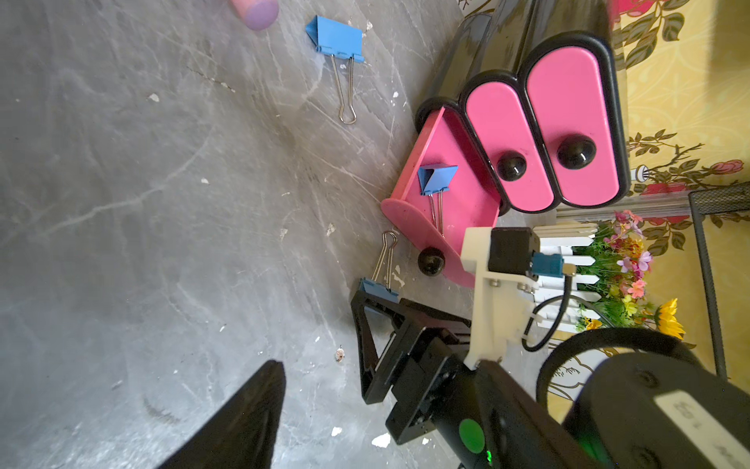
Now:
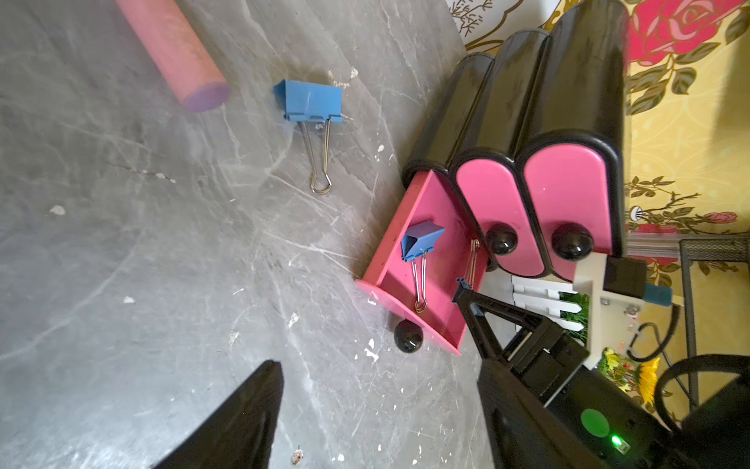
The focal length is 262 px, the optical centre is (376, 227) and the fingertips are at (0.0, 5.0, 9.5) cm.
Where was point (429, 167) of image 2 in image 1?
[441, 103]
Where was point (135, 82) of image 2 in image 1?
[204, 7]
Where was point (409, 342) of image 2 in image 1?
[432, 265]
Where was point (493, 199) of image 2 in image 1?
[500, 125]
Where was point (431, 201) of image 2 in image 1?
[442, 143]
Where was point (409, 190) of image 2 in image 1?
[422, 132]
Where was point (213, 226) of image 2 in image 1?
[264, 134]
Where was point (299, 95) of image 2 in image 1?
[328, 30]
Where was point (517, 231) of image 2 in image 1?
[525, 156]
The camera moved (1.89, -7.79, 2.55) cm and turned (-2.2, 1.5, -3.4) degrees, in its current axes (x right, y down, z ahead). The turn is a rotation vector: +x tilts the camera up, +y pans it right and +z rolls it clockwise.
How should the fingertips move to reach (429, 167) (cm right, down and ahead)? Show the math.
Match in image 1: (441, 103)
Lens distortion: small, but non-square pixels can throw off triangulation
Depth by eye ≈ 25.7 cm
Right of the camera ≈ 5.3 cm
Down from the camera ≈ -5.6 cm
From the fingertips = (right, down, depth) − fingertips = (5.3, -5.6, 25.7) − (0.0, 5.0, 9.5) = (5.3, -10.6, 16.2) cm
If I closed now, would that point be between the fingertips? no
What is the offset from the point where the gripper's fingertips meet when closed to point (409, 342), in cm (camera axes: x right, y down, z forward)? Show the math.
Match in image 1: (432, 265)
Lens distortion: small
Without the rotation = (432, 265) rotated by (2.2, -1.5, 3.4) degrees = (423, 258)
Shift in y = 258 − 342 = -84 px
Pixels from centre = 258 − 227 = 31 px
Depth = (focal length × move down − pixels from centre × move ahead) / shift = (262 × (-7.79) − 31 × 2.55) / (-84) = (-2040.98 − 79.05) / (-84) = -2120.03 / (-84) = 25.2 cm
Right of the camera ≈ 3.2 cm
Down from the camera ≈ 10.4 cm
From the fingertips = (right, down, depth) − fingertips = (3.2, 10.4, 25.2) − (0.0, 5.0, 9.5) = (3.2, 5.4, 15.7) cm
If I closed now, would that point be between the fingertips? no
